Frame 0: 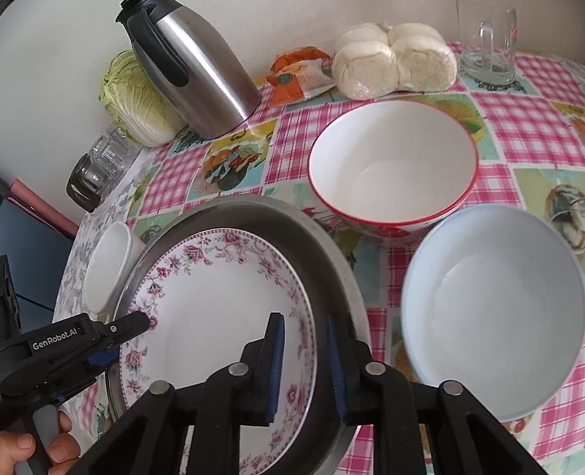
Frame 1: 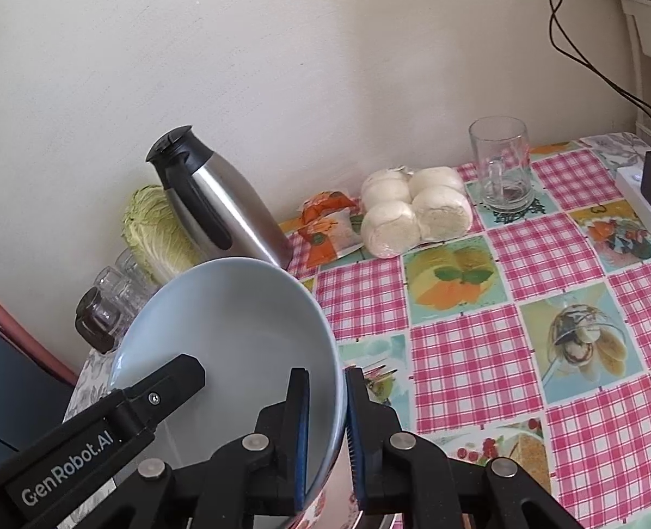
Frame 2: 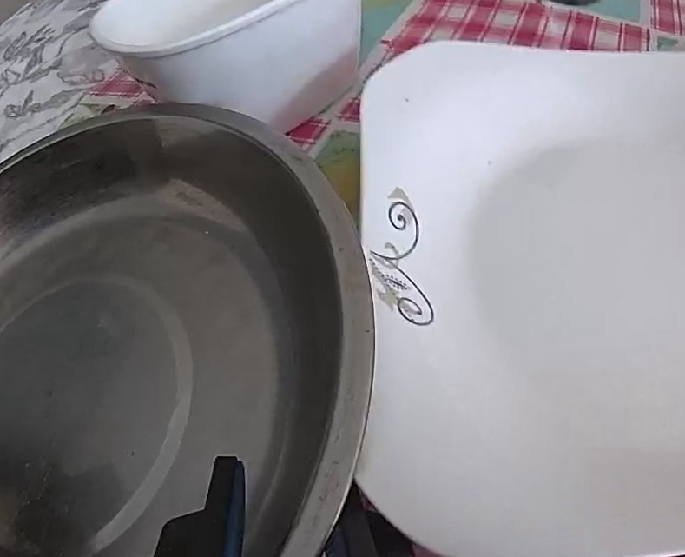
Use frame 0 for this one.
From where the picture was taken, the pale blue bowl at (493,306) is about 11 centimeters away.
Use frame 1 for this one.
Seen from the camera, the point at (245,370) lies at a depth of 14 centimeters.
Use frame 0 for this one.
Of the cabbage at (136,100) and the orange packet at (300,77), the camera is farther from the cabbage.
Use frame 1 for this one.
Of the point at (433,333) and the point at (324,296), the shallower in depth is the point at (433,333).
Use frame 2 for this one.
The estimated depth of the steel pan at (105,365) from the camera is 16 centimeters.
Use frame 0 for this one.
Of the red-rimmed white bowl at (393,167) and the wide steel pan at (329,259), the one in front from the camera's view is the wide steel pan.
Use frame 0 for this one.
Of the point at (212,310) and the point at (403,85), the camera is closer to the point at (212,310).
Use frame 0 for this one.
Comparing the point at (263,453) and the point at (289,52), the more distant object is the point at (289,52).
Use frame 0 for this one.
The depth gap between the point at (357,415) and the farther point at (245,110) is 30 centimeters.
